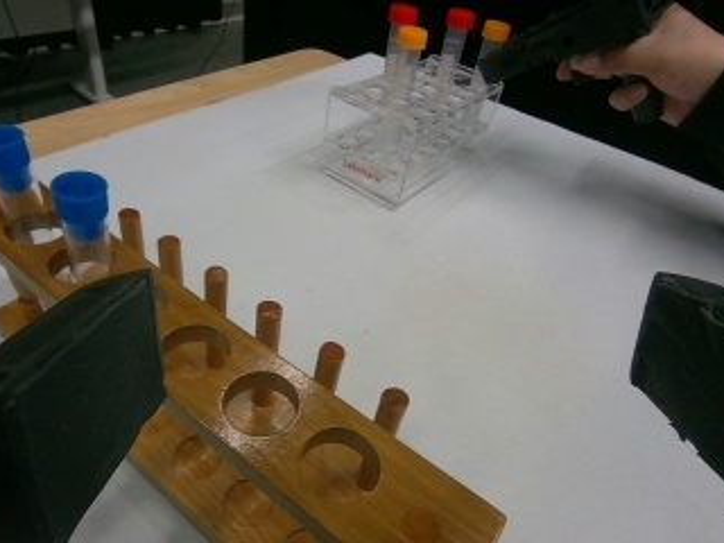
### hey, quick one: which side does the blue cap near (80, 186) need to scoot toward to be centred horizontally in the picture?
right

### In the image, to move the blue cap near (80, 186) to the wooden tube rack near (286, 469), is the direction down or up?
down

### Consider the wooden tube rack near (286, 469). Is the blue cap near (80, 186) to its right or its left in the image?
left

